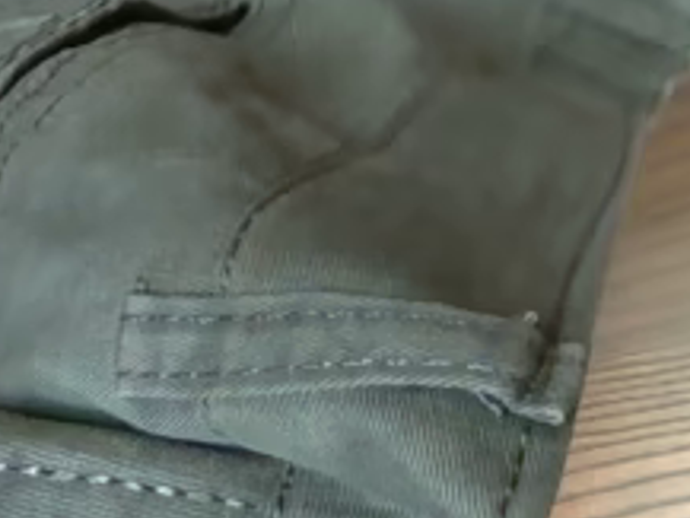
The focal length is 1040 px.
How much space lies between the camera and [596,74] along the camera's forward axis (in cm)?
33.1

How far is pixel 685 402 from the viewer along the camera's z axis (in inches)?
13.53

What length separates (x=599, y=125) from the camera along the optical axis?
32.8 cm

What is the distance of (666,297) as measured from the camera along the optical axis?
339mm

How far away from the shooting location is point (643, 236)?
0.338 m

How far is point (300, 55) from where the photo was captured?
349 mm

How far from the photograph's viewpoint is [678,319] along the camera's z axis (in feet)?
1.111

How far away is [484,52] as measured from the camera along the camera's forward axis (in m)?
0.341

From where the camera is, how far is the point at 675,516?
35.4 centimetres
